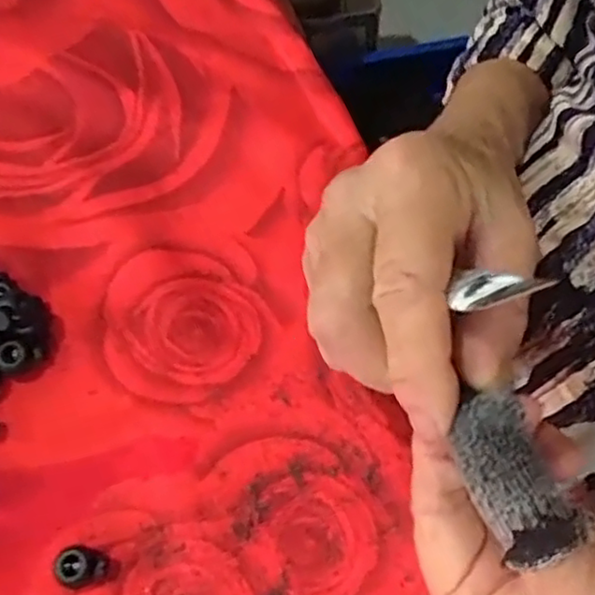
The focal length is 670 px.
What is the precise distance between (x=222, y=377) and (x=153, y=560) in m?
0.08

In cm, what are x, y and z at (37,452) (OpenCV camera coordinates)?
(-10.7, 6.4, 27.8)

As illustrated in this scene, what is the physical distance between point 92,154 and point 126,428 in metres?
0.14

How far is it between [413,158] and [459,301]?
0.146ft

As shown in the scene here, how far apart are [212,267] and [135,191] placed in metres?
0.06

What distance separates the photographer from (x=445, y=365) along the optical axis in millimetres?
182

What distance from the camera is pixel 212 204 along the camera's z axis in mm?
320

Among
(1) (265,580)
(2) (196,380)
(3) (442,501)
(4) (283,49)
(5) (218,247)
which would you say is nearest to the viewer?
(3) (442,501)

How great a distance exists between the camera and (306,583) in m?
0.25

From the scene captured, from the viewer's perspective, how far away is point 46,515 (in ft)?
0.89

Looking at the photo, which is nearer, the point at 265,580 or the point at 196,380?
the point at 265,580

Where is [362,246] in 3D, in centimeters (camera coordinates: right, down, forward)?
(1.9, -1.5, 19.6)

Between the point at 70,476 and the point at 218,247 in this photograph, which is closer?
the point at 70,476

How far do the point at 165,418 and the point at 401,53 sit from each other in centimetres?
55.5

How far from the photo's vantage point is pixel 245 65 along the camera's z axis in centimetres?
35.2

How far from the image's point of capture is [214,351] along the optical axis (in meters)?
0.29

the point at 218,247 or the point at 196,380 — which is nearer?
the point at 196,380

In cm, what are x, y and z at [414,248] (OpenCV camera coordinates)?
(3.2, -1.3, 18.3)

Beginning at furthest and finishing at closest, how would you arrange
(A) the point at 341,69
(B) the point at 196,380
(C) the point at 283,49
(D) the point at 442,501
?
(A) the point at 341,69 → (C) the point at 283,49 → (B) the point at 196,380 → (D) the point at 442,501

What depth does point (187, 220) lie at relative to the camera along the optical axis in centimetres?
31.8

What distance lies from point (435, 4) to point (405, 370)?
154.5 centimetres

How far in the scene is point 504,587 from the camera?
195 mm

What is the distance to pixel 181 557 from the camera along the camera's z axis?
26.1 cm
